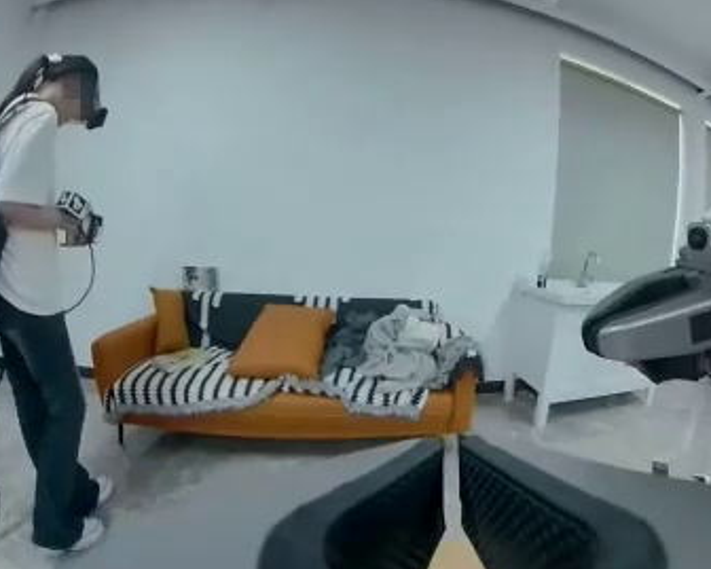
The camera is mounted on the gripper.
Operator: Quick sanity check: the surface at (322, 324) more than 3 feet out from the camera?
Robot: Yes.
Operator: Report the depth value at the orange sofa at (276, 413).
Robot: Maybe 4.2 feet.
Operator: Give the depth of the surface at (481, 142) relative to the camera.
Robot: Depth: 5.7 feet.
